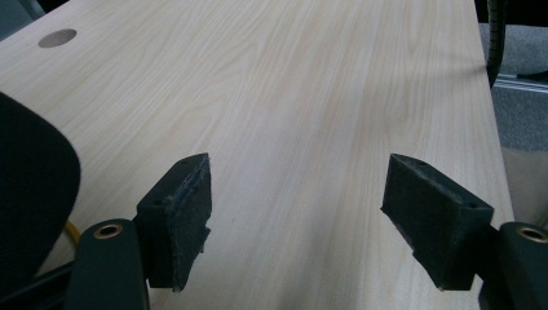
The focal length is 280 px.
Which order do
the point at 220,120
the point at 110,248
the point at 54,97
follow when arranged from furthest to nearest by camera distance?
1. the point at 54,97
2. the point at 220,120
3. the point at 110,248

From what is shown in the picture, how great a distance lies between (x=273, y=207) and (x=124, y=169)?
0.421 ft

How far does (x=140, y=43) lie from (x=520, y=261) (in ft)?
1.33

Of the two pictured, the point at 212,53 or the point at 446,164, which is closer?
the point at 446,164

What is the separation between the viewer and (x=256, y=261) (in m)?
0.17

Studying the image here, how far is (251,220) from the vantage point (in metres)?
0.19

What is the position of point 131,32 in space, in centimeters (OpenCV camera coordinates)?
(-19.2, -16.5, 37.5)

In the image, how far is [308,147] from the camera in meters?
0.23

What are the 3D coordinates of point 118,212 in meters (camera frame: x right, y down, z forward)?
(-0.114, 0.042, 0.204)

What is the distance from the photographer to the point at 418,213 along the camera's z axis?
87 millimetres

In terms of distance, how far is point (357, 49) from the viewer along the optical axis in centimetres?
30.4

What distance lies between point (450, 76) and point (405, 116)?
7.4 cm

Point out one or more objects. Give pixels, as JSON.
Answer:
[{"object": "black cloth", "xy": [31, 199]}]

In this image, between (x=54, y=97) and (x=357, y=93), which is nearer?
(x=357, y=93)

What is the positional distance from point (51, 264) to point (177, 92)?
17.7cm

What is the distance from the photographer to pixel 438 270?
78 millimetres

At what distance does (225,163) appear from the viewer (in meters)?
0.22

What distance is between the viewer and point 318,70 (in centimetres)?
28.7
